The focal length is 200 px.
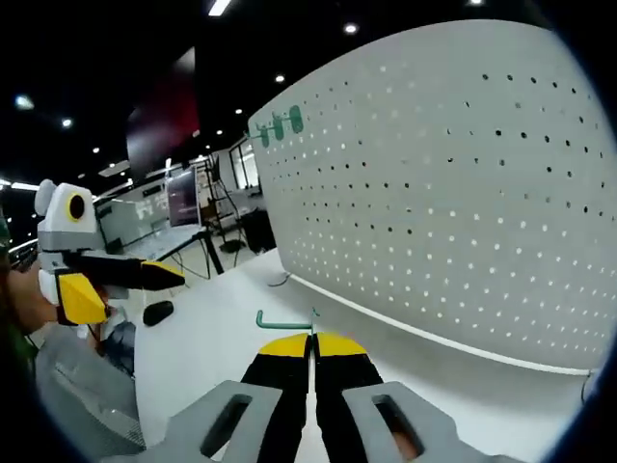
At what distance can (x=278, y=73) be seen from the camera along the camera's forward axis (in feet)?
9.106

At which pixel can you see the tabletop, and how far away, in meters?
(223, 334), 0.321 meters

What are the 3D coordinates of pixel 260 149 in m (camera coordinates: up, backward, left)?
(0.181, -0.373, 0.102)

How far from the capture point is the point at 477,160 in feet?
0.404

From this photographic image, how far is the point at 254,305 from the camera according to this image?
396 mm

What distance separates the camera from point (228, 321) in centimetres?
35.5

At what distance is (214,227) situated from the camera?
4097mm

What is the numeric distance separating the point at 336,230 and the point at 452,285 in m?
0.178

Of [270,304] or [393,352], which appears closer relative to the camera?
[393,352]

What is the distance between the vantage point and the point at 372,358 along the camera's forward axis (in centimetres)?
22.9

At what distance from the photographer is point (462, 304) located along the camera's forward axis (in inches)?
7.03

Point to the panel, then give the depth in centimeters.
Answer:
[453, 204], 15.8 centimeters

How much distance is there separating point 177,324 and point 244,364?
223 millimetres

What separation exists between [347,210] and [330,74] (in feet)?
0.607

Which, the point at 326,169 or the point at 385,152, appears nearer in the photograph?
the point at 385,152

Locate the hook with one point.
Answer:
[286,325]

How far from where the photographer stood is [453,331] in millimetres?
195

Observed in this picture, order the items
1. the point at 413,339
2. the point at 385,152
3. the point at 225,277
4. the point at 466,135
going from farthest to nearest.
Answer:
1. the point at 225,277
2. the point at 413,339
3. the point at 385,152
4. the point at 466,135

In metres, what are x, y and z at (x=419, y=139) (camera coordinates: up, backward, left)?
(0.095, -0.158, -0.103)

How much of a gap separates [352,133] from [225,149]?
6.359 meters
